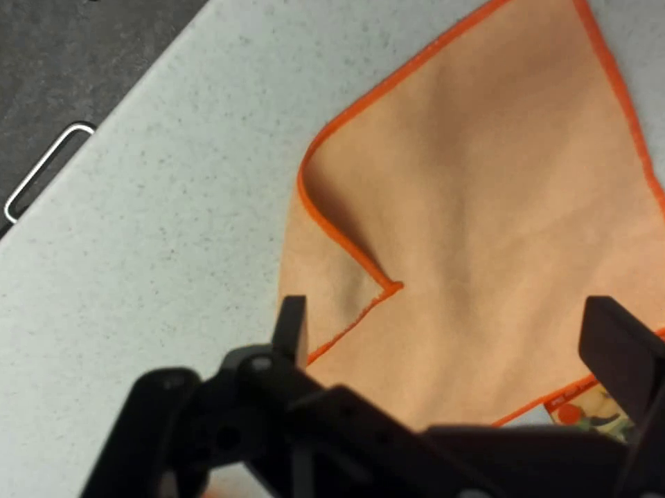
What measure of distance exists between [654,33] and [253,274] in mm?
253

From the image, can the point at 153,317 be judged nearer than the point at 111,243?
No

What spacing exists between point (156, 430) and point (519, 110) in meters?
0.246

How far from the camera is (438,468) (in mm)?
75

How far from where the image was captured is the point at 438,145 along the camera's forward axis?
277 millimetres

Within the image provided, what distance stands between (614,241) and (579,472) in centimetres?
27.9

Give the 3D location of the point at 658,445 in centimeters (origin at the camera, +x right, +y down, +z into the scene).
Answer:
(5.2, 3.2, 8.1)

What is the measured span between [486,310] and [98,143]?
0.257 m

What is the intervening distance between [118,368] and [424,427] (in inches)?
9.02

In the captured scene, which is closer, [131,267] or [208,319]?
[131,267]

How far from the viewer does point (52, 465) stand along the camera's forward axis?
1.253 feet

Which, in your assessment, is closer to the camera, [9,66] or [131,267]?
[131,267]

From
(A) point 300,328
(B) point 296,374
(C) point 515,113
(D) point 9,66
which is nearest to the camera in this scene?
(B) point 296,374

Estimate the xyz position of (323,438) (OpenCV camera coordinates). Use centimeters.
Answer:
(-0.1, 3.3, 8.7)

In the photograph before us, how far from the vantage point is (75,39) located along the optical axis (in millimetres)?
1034

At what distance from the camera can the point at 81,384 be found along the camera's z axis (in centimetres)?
34.4

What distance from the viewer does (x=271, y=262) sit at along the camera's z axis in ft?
1.010

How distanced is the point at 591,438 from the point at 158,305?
272mm

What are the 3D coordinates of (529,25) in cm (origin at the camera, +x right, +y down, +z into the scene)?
(9.7, -11.0, 24.8)

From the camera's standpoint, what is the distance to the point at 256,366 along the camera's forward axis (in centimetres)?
11.4

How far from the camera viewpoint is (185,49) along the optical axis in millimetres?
242

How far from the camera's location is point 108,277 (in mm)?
303

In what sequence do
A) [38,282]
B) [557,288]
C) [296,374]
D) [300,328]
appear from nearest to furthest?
1. [296,374]
2. [300,328]
3. [38,282]
4. [557,288]
